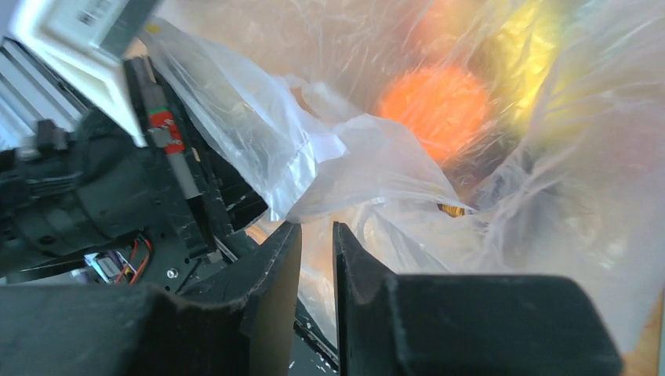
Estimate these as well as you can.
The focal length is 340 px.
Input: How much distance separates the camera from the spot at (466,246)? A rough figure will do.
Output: Approximately 0.25 m.
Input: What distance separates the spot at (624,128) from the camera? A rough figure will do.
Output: Approximately 0.24 m.
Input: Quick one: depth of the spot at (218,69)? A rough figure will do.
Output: Approximately 0.15 m.
